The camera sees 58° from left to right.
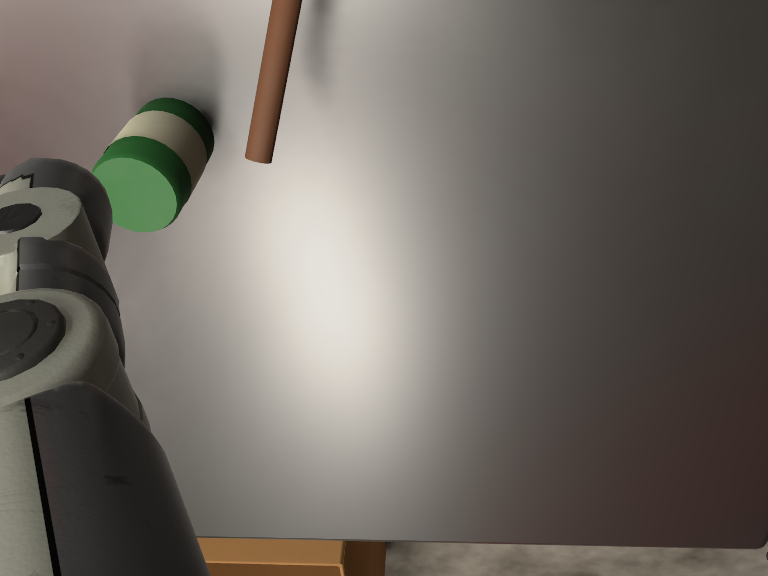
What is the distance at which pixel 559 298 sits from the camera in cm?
59.4

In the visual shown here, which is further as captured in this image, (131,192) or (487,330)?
(487,330)

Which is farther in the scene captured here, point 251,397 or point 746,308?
point 251,397

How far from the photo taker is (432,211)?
0.547 metres

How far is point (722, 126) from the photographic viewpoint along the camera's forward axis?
1.608 ft

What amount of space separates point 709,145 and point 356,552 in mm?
1308

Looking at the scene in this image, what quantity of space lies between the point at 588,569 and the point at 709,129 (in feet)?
7.349

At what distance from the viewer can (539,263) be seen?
22.53 inches

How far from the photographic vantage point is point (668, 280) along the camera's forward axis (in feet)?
1.887

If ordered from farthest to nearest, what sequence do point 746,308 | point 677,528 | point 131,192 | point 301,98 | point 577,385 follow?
point 677,528, point 577,385, point 746,308, point 301,98, point 131,192

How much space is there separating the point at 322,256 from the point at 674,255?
0.289 m

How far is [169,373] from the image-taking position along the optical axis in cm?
67.9

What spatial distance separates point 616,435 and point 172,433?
463 mm

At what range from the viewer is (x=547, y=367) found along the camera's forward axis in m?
0.645

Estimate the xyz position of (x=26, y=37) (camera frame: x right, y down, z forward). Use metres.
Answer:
(-0.249, -0.174, 0.480)

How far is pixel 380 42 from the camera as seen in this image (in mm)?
468

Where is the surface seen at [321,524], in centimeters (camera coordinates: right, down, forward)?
(-7.5, 28.3, 82.5)

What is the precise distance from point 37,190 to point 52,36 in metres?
0.402

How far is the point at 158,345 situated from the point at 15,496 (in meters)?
0.604

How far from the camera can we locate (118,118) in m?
0.514

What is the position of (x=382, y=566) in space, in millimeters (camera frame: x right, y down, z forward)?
(-5, 905, 2240)

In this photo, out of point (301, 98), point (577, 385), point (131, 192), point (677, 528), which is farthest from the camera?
point (677, 528)

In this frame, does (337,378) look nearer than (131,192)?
No
